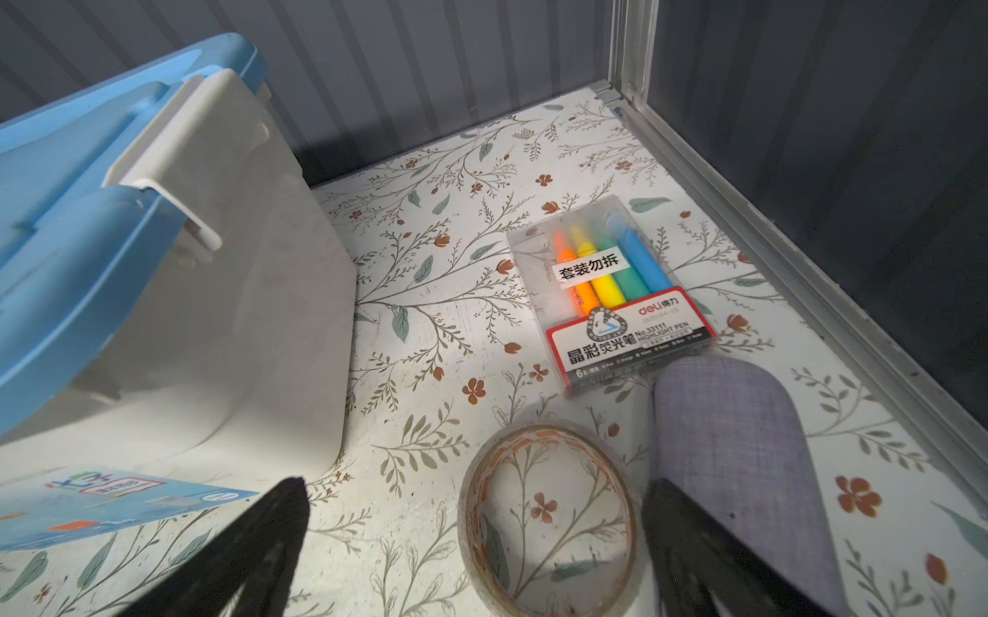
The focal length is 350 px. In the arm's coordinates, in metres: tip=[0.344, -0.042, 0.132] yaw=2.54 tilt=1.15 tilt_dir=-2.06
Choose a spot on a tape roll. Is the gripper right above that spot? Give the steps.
Tape roll: pixel (550, 525)
Spot straight below the gripper: (523, 543)
Error right in the picture: about 0.015 m
Error up in the picture: about 0.007 m
Picture right, in the arm's axes = (cos(yaw), sin(yaw)) = (cos(2.54), sin(2.54)) = (-0.824, 0.566)
Picture up, in the arm's axes = (-sin(yaw), cos(yaw)) = (-0.566, -0.824)
Move = error right * picture right + error up * picture up = 0.015 * (-0.824, 0.566) + 0.007 * (-0.566, -0.824) = (-0.016, 0.003) m
New position = tip + move = (0.344, -0.042) + (-0.016, 0.003) = (0.328, -0.039) m
Distance to move = sqrt((-0.016)^2 + 0.003^2) = 0.016 m
Lined up (within 0.02 m)? 0.016 < 0.02, so yes
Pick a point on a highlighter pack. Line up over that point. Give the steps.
Highlighter pack: pixel (619, 318)
Spot straight below the gripper: (523, 543)
Error right in the picture: about 0.074 m
Error up in the picture: about 0.111 m
Picture right, in the arm's axes = (cos(yaw), sin(yaw)) = (cos(2.54), sin(2.54)) = (-0.824, 0.566)
Picture up, in the arm's axes = (-sin(yaw), cos(yaw)) = (-0.566, -0.824)
Move = error right * picture right + error up * picture up = 0.074 * (-0.824, 0.566) + 0.111 * (-0.566, -0.824) = (-0.124, -0.050) m
New position = tip + move = (0.344, -0.042) + (-0.124, -0.050) = (0.220, -0.092) m
Distance to move = sqrt((-0.124)^2 + (-0.050)^2) = 0.134 m
Lined up already (within 0.02 m)? 0.134 >= 0.02, so no
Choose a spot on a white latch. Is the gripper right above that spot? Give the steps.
White latch: pixel (187, 155)
Spot straight below the gripper: (523, 543)
Error right in the picture: about -0.099 m
Error up in the picture: about 0.105 m
Picture right, in the arm's axes = (cos(yaw), sin(yaw)) = (cos(2.54), sin(2.54)) = (-0.824, 0.566)
Picture up, in the arm's axes = (-sin(yaw), cos(yaw)) = (-0.566, -0.824)
Move = error right * picture right + error up * picture up = -0.099 * (-0.824, 0.566) + 0.105 * (-0.566, -0.824) = (0.022, -0.143) m
New position = tip + move = (0.344, -0.042) + (0.022, -0.143) = (0.366, -0.185) m
Distance to move = sqrt(0.022^2 + (-0.143)^2) = 0.145 m
Lined up (within 0.02 m)? 0.145 >= 0.02, so no
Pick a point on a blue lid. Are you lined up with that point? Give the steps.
Blue lid: pixel (87, 238)
Spot straight below the gripper: (523, 543)
Error right in the picture: about -0.102 m
Error up in the picture: about 0.057 m
Picture right, in the arm's axes = (cos(yaw), sin(yaw)) = (cos(2.54), sin(2.54)) = (-0.824, 0.566)
Picture up, in the arm's axes = (-sin(yaw), cos(yaw)) = (-0.566, -0.824)
Move = error right * picture right + error up * picture up = -0.102 * (-0.824, 0.566) + 0.057 * (-0.566, -0.824) = (0.052, -0.105) m
New position = tip + move = (0.344, -0.042) + (0.052, -0.105) = (0.396, -0.147) m
Distance to move = sqrt(0.052^2 + (-0.105)^2) = 0.117 m
Lined up (within 0.02 m)? 0.117 >= 0.02, so no
